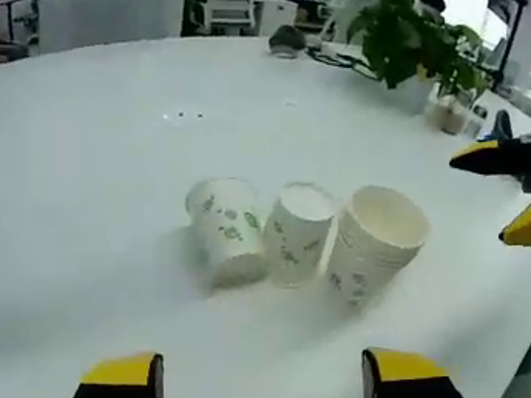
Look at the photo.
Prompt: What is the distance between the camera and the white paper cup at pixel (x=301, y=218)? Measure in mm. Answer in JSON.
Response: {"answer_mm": 273}

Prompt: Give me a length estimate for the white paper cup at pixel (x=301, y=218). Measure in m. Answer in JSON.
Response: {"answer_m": 0.098}

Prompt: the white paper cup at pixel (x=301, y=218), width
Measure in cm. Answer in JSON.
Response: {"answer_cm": 5.4}

